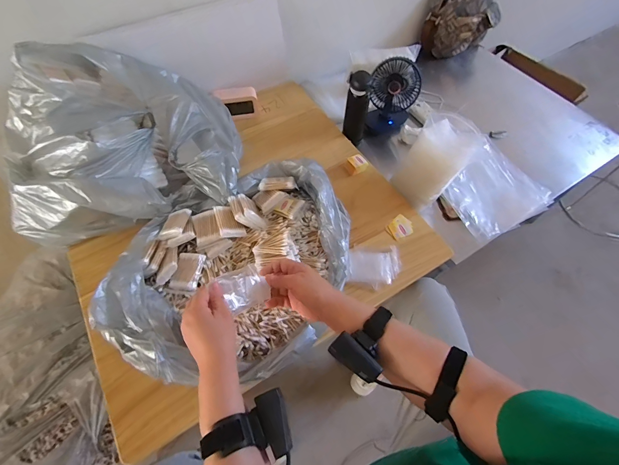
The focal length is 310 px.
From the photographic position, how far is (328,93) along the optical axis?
1050mm

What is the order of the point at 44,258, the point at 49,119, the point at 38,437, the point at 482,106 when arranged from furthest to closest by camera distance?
the point at 482,106, the point at 44,258, the point at 38,437, the point at 49,119

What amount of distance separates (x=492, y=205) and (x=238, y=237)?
69.7cm

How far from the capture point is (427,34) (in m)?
1.22

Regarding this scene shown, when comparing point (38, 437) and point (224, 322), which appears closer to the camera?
point (224, 322)

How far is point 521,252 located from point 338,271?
111.1 centimetres

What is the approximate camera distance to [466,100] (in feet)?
4.22

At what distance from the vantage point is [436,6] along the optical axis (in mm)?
1157

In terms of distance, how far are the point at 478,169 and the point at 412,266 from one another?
1.392ft

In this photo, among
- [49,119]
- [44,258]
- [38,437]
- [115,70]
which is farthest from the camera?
[44,258]

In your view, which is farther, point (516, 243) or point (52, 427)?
point (516, 243)

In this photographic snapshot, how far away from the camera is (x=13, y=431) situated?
76.9 centimetres

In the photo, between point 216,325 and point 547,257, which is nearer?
point 216,325

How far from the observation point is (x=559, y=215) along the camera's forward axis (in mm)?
1405

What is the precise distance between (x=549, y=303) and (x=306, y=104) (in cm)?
124.3

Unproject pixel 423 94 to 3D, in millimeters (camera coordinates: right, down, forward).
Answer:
(400, -484, 1097)

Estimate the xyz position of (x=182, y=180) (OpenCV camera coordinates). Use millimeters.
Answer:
(-330, -135, 814)

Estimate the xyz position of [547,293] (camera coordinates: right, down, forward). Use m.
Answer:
(0.983, 0.254, 1.294)

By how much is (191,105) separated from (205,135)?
0.222ft

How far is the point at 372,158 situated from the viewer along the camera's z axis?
1028mm

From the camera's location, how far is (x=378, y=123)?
1.01m

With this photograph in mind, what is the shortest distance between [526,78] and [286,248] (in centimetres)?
124.1

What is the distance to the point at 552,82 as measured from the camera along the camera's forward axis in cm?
135.0
